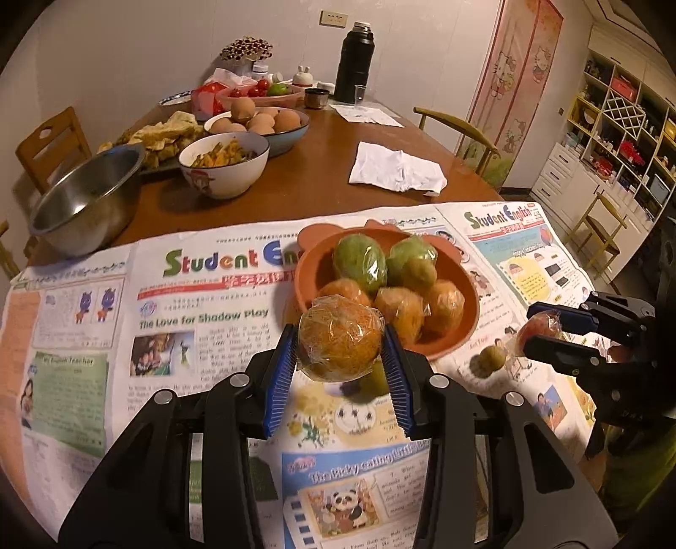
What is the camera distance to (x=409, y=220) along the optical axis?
308mm

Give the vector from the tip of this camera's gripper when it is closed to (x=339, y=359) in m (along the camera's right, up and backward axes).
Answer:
(0.001, 0.000, 0.032)

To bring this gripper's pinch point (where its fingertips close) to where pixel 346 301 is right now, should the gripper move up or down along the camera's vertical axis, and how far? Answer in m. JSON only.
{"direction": "up", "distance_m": 0.021}

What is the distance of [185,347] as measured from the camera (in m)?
0.164

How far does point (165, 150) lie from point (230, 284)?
12.42 inches

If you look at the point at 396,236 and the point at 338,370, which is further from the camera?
the point at 396,236

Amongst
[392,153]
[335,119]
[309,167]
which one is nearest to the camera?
[309,167]

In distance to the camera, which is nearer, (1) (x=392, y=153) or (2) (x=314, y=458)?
(2) (x=314, y=458)

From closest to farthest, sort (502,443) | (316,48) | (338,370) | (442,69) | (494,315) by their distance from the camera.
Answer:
(502,443) < (338,370) < (494,315) < (316,48) < (442,69)

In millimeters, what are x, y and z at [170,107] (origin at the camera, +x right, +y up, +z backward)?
(-421, 410, -459)

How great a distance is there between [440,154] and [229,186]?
468 millimetres

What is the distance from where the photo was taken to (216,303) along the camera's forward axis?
19.4cm

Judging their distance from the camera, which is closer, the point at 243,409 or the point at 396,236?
the point at 243,409

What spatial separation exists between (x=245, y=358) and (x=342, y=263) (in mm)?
102

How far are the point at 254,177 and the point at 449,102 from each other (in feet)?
4.988

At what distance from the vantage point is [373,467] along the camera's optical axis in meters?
0.131

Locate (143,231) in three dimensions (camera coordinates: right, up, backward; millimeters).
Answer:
(-226, 45, -240)

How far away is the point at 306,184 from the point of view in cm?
33.7

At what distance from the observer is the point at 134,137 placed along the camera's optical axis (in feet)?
0.945

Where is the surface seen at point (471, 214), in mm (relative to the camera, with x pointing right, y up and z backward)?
(197, 81, -342)

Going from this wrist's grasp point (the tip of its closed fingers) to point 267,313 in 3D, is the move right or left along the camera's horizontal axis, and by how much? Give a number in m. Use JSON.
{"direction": "left", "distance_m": 0.055}

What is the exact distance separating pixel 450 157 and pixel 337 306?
55.7 centimetres

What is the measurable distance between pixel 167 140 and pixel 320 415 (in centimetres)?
43.7

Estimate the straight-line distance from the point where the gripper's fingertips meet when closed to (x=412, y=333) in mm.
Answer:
69

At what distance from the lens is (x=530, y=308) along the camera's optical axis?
0.479 ft

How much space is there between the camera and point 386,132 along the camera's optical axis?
1.820 ft

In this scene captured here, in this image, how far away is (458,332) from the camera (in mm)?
189
